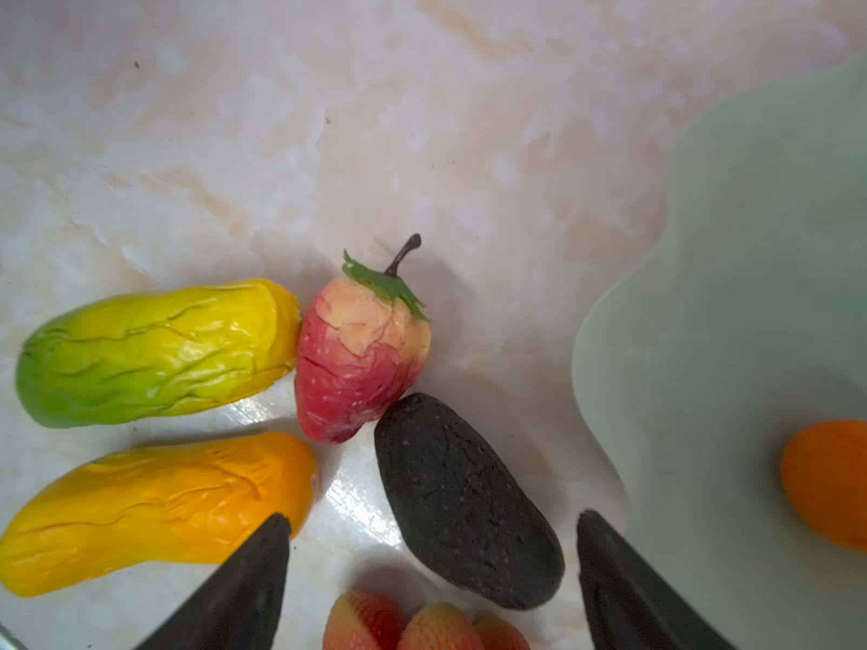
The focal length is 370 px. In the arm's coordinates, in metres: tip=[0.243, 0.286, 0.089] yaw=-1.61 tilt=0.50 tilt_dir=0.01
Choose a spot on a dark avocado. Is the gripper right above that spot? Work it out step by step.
Dark avocado: at (464, 501)
Where the gripper would land: (428, 477)
Offset right in the image ≈ 0.012 m
Offset up in the image ≈ -0.009 m
Image right, in the arm's axes = (cos(yaw), sin(yaw)) = (cos(-1.61), sin(-1.61)) = (-0.039, -0.999)
Image up, in the arm's axes = (-sin(yaw), cos(yaw)) = (0.999, -0.039)
Move = offset right · image right + offset up · image up = 0.012 · (-0.039, -0.999) + (-0.009) · (0.999, -0.039) = (-0.009, -0.012) m
Target = tip + move = (0.243, 0.286) + (-0.009, -0.012) = (0.234, 0.274) m
Distance to move = √((-0.009)² + (-0.012)²) = 0.015 m
Lined up (within 0.02 m)? 0.015 < 0.02, so yes
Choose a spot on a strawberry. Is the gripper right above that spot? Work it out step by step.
Strawberry: at (360, 361)
Where the gripper would land: (428, 477)
Offset right in the image ≈ -0.024 m
Offset up in the image ≈ 0.039 m
Image right, in the arm's axes = (cos(yaw), sin(yaw)) = (cos(-1.61), sin(-1.61)) = (-0.039, -0.999)
Image up, in the arm's axes = (-sin(yaw), cos(yaw)) = (0.999, -0.039)
Move = offset right · image right + offset up · image up = -0.024 · (-0.039, -0.999) + 0.039 · (0.999, -0.039) = (0.040, 0.022) m
Target = tip + move = (0.243, 0.286) + (0.040, 0.022) = (0.283, 0.308) m
Distance to move = √(0.040² + 0.022²) = 0.046 m
Lined up (within 0.02 m)? 0.046 ≥ 0.02, so no
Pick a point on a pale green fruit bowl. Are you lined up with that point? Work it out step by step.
Pale green fruit bowl: at (768, 270)
Where the gripper would land: (428, 477)
Offset right in the image ≈ 0.156 m
Offset up in the image ≈ 0.075 m
Image right, in the arm's axes = (cos(yaw), sin(yaw)) = (cos(-1.61), sin(-1.61)) = (-0.039, -0.999)
Image up, in the arm's axes = (-sin(yaw), cos(yaw)) = (0.999, -0.039)
Move = offset right · image right + offset up · image up = 0.156 · (-0.039, -0.999) + 0.075 · (0.999, -0.039) = (0.069, -0.159) m
Target = tip + move = (0.243, 0.286) + (0.069, -0.159) = (0.312, 0.127) m
Distance to move = √(0.069² + (-0.159)²) = 0.173 m
Lined up (within 0.02 m)? 0.173 ≥ 0.02, so no
